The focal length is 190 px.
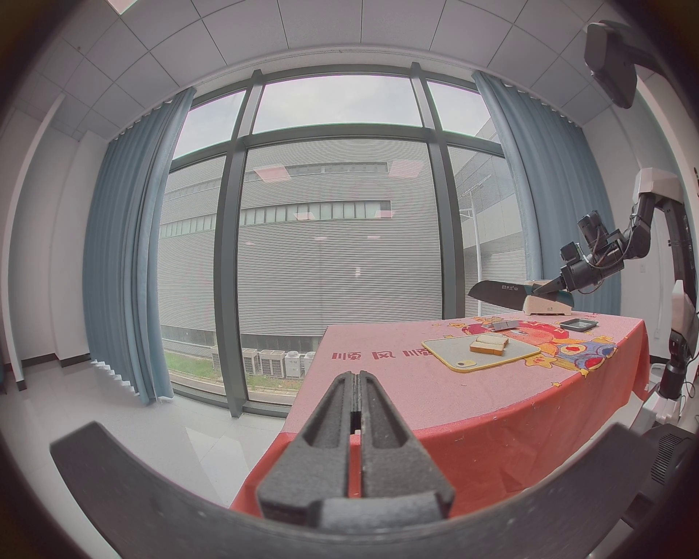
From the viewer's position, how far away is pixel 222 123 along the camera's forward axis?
3.790 feet

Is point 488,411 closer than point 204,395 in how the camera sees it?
Yes

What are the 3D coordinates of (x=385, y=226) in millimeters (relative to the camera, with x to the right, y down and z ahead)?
(239, -336, 1194)

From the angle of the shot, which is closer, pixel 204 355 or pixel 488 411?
pixel 488 411

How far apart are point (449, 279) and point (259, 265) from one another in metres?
1.235

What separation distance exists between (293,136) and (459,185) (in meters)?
1.256

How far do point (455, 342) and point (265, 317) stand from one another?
3.681ft

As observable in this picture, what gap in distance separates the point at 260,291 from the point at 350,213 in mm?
785

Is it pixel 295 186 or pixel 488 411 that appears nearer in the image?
pixel 488 411

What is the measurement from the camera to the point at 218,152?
113.3 centimetres

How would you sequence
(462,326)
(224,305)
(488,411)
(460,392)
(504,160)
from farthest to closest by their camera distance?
(504,160) → (224,305) → (462,326) → (460,392) → (488,411)

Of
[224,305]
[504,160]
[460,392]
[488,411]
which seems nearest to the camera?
[488,411]

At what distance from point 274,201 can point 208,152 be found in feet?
2.615

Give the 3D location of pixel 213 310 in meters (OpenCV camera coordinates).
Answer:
(-0.952, 0.228, 1.160)

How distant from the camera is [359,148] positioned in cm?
119.3

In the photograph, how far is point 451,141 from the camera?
113.3cm

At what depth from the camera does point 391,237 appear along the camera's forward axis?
1.194 metres

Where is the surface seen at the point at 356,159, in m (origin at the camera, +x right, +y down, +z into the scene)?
(0.060, -0.831, 1.194)

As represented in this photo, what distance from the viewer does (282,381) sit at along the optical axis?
119.4 cm

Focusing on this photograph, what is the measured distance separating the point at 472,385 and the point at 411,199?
1204 millimetres

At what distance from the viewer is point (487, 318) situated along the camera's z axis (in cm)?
69.6

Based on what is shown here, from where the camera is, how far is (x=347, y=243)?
1195 mm

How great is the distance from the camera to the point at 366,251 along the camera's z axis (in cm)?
119.4
